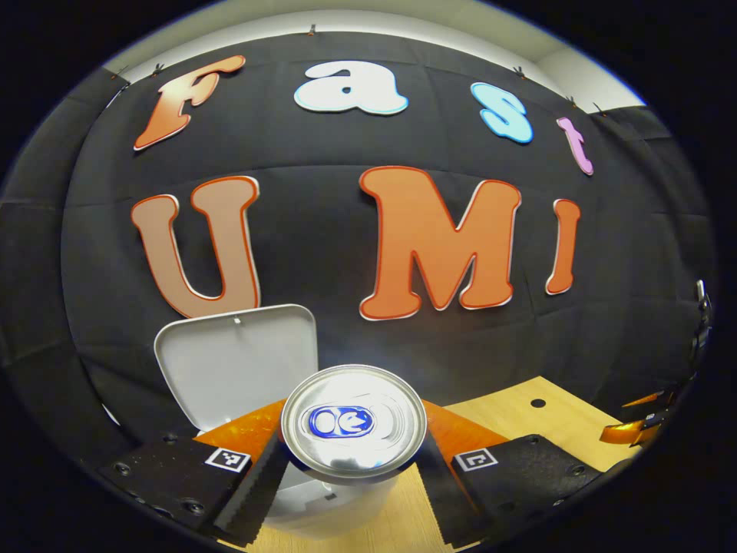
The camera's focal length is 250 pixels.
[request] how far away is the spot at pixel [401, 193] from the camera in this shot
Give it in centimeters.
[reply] It's roughly 42.8 cm from the lens.
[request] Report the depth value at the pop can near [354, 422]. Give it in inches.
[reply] The depth is 3.7 in.
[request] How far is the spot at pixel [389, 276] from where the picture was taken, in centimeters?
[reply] Its depth is about 46.2 cm.
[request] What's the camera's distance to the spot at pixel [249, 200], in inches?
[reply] Estimated at 13.9 in.
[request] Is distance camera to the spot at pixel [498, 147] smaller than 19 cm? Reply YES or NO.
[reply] NO
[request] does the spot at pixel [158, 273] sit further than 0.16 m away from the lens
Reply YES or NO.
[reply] YES
